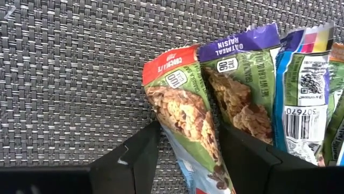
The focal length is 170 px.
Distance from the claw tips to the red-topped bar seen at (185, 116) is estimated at 4 centimeters.
